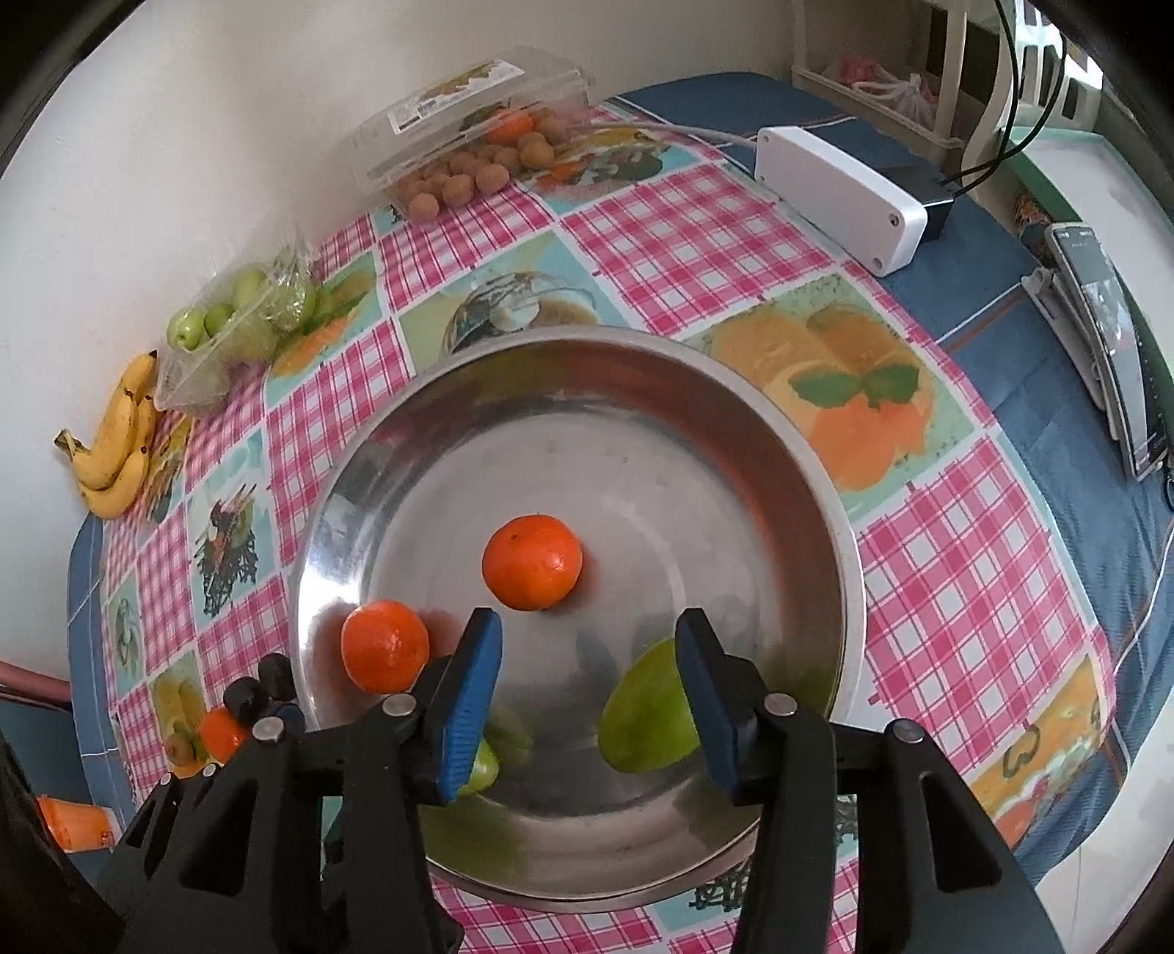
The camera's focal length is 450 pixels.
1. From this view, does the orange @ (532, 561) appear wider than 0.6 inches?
yes
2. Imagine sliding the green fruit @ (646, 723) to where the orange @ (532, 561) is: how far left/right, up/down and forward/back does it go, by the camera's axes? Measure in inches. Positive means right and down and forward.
(-1.5, -1.9, 1.0)
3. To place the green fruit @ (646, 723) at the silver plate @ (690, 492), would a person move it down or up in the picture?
up
